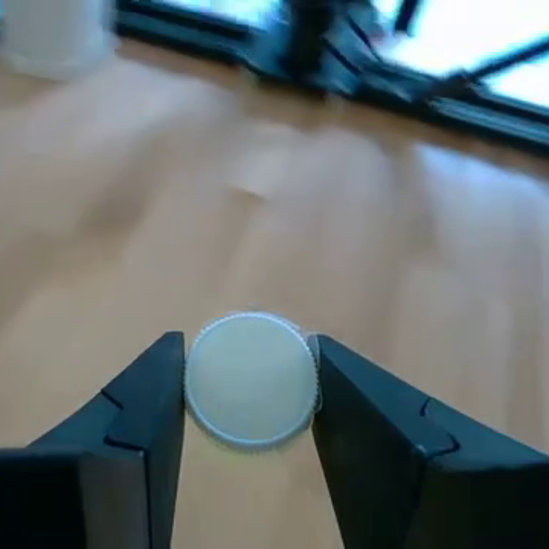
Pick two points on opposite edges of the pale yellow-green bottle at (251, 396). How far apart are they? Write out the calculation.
Physical size ~ 2.7 cm
Opposite edges: (251, 311), (251, 450)
Size in pixels = 450 - 311 = 139 px
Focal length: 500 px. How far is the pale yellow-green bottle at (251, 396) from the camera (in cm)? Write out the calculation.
Distance = focal length * physical size / size in pixels = 500 * 2.7 / 139 = 9.7 cm
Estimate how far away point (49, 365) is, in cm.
36.6
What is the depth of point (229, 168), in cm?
50.2
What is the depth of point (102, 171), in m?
0.486
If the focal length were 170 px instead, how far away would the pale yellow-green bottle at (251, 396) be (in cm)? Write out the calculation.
Distance = focal length * physical size / size in pixels = 170 * 2.7 / 139 = 3.3 cm
